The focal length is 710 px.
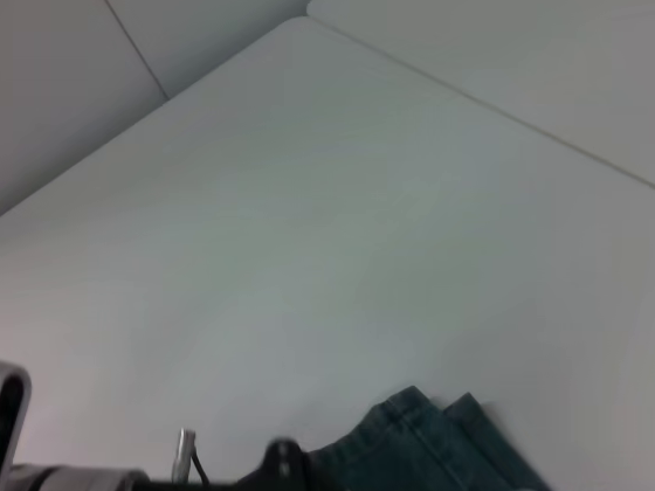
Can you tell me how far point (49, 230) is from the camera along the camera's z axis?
764 mm

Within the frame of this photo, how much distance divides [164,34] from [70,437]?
1.593ft

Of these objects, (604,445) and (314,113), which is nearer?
(604,445)

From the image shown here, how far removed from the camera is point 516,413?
0.443 m

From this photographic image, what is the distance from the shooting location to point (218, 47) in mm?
881

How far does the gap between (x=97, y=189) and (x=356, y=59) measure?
0.320 meters

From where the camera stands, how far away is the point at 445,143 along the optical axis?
0.630m

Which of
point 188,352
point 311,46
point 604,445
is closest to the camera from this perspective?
point 604,445

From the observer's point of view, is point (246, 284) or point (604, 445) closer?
point (604, 445)

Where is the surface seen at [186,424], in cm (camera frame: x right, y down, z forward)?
(-10.5, 13.3, 52.8)

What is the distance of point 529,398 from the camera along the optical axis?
0.446 metres

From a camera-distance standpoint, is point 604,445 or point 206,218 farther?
point 206,218

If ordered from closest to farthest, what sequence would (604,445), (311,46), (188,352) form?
1. (604,445)
2. (188,352)
3. (311,46)

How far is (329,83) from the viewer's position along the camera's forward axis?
761mm

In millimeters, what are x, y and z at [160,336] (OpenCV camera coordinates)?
(-141, 77, 599)

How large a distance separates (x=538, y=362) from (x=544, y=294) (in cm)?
5.5

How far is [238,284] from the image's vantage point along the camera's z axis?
0.606m

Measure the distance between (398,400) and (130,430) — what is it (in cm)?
21.4

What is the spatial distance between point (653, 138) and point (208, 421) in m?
0.396

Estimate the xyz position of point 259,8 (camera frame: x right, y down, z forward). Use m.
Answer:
(-0.085, -0.296, 0.885)

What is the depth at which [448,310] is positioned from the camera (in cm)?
51.0

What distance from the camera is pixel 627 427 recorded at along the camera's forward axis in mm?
413

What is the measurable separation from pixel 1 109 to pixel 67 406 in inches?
14.58
